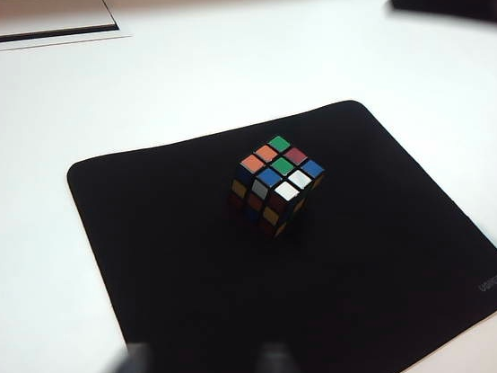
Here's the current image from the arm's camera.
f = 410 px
(1) Would lining up on the cube mean heading right?
Solution: yes
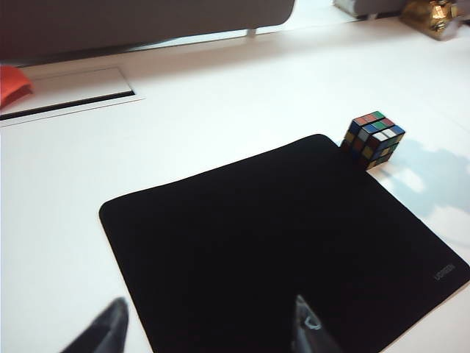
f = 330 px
(2) Would lining up on the cube mean heading right?
Solution: yes
